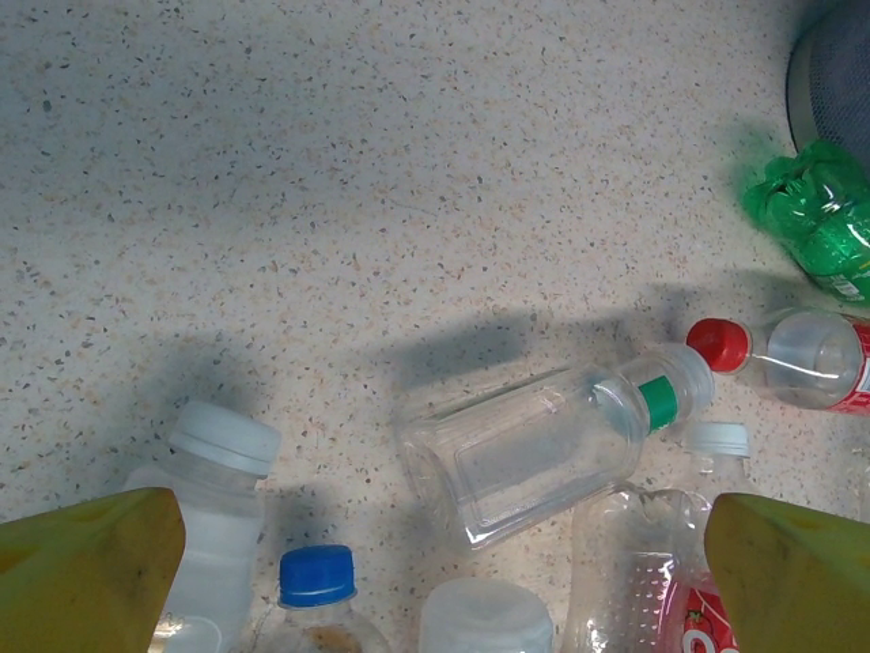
Input: how far should the hand go to the side and up or down to be in front of the blue-capped bottle at pixel 316,585
Output: Left: 0.050m and down: 0.114m
Input: How far are you from the green bottle at pixel 810,203? Measure from the fingertips.
Output: Around 0.344m
Input: if the hand moves 0.033m straight ahead, does it still fall short of the blue-capped bottle at pixel 316,585
Output: Yes
